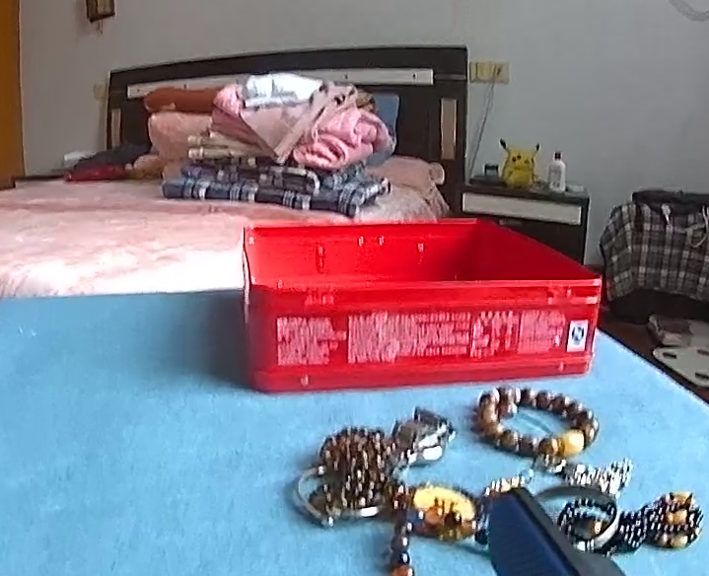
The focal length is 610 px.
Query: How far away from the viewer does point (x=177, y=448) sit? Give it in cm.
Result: 29.8 centimetres
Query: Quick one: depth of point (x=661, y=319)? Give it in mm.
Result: 2141 millimetres
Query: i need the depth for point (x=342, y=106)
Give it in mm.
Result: 1607 millimetres
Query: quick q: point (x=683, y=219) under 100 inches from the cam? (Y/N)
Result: Y
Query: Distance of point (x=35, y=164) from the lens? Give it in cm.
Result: 347.4 centimetres
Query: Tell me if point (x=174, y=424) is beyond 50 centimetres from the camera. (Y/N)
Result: N
